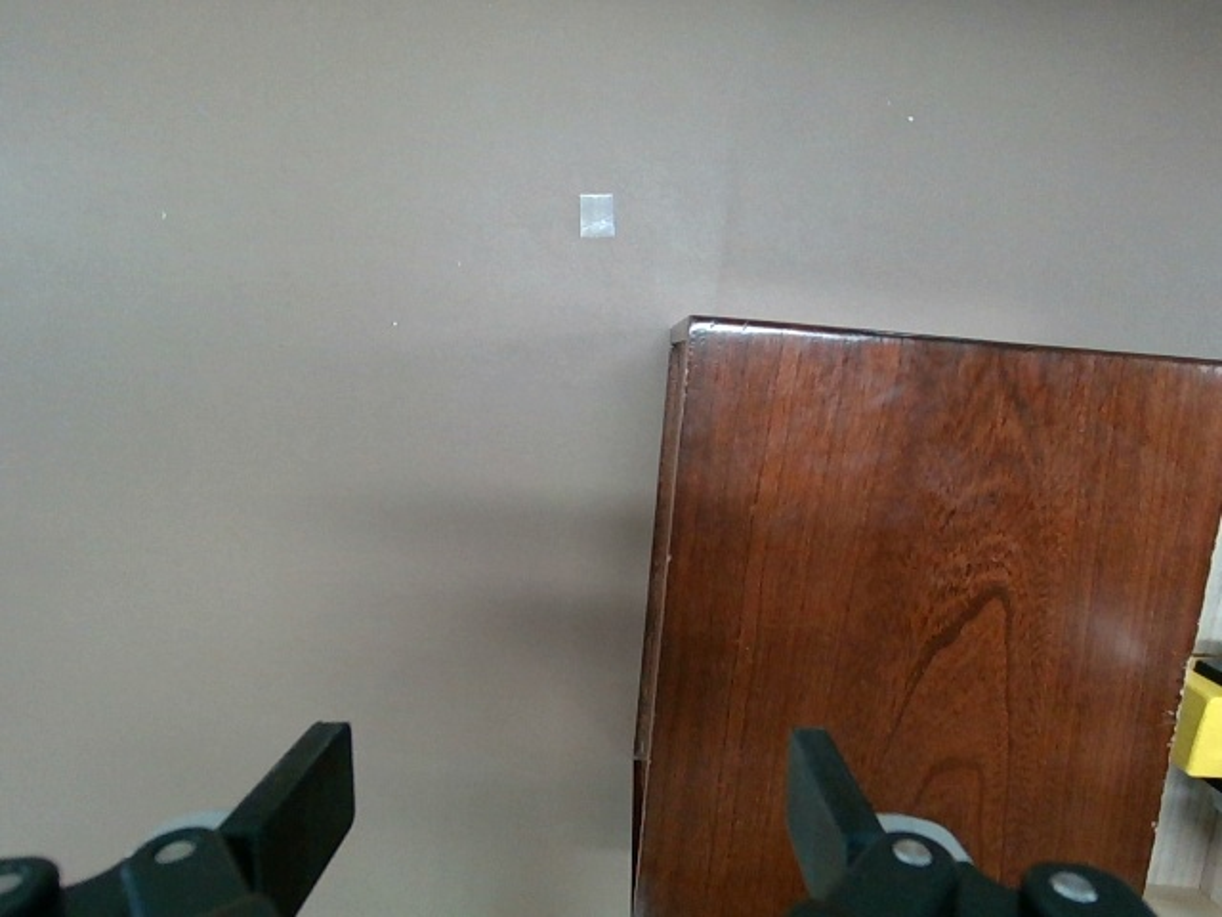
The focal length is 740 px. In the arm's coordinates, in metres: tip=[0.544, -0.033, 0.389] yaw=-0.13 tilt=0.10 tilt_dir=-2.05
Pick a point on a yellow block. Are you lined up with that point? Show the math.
Yellow block: at (1190, 755)
Spot straight below the gripper: (620, 456)
Error right in the image ≈ 0.314 m
Error up in the image ≈ -0.143 m
Image right, in the arm's axes = (cos(yaw), sin(yaw)) = (cos(-0.13), sin(-0.13)) = (0.992, -0.130)
Image up, in the arm's axes = (-sin(yaw), cos(yaw)) = (0.130, 0.992)
Move = error right × image right + error up × image up = 0.314 × (0.992, -0.130) + (-0.143) × (0.130, 0.992) = (0.293, -0.183) m
Goal = tip + move = (0.544, -0.033) + (0.293, -0.183) = (0.837, -0.216) m
Distance to move = √(0.293² + (-0.183)²) = 0.345 m
Lined up (within 0.02 m)? 0.345 ≥ 0.02, so no
